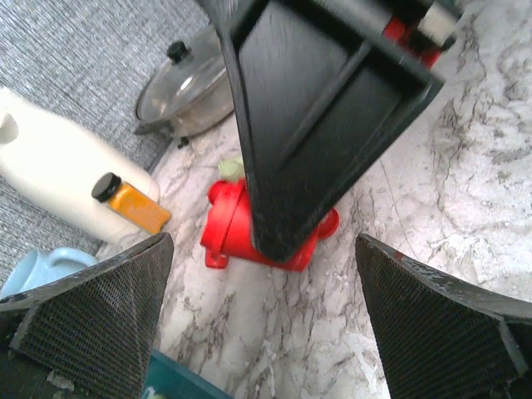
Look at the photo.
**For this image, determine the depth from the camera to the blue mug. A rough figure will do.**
It's about 44 centimetres away.

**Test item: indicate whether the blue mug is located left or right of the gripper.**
Left, judging by the image.

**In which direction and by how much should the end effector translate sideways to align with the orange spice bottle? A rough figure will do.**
Probably 19 centimetres to the left.

